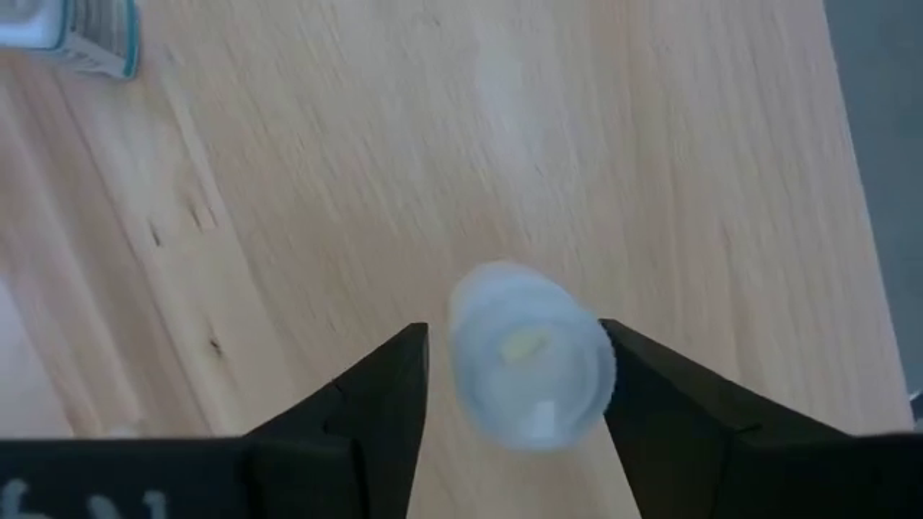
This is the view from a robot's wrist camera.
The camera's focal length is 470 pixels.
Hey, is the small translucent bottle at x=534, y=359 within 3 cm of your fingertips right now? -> Yes
